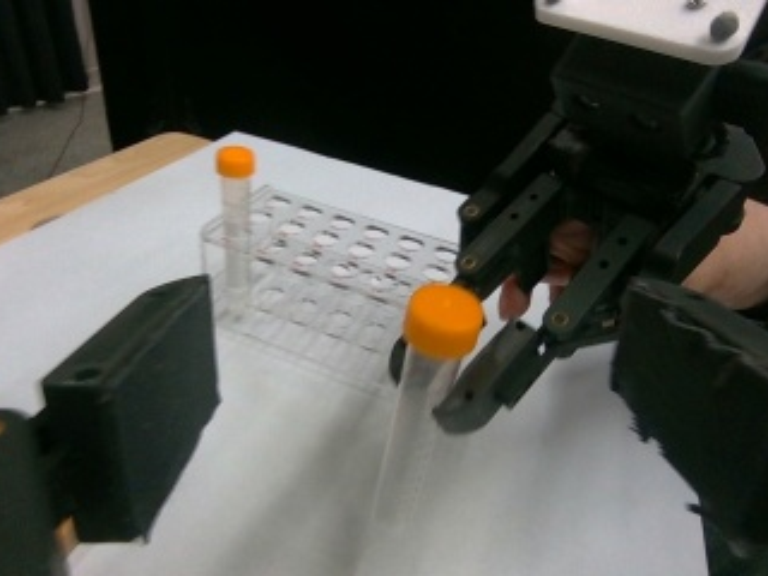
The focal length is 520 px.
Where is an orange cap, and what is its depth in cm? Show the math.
Pixel: (442, 322)
Edges: (407, 315), (481, 327)
Size in pixels = √((481 − 407)² + (327 − 315)²) = 75 px
Real size ≈ 2.0 cm
Distance from the camera = focal length × real size ÷ size in pixels = 520 × 2.0 ÷ 75 = 13.9 cm
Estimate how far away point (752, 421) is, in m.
0.066
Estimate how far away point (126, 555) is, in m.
0.226
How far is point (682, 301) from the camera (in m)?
0.082
